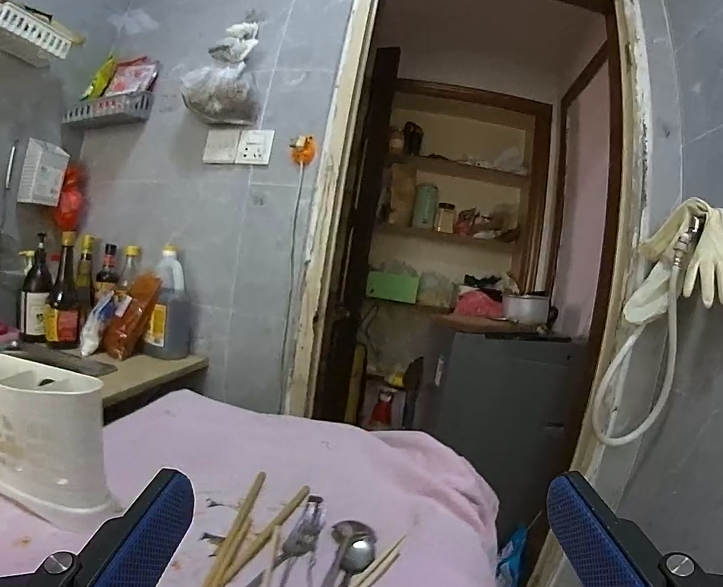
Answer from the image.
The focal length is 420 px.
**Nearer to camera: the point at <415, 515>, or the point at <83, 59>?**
point at <415, 515>

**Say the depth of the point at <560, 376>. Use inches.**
48.1

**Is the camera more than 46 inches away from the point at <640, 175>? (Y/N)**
N

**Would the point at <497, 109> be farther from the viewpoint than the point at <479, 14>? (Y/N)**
Y

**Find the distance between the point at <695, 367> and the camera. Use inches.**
26.0

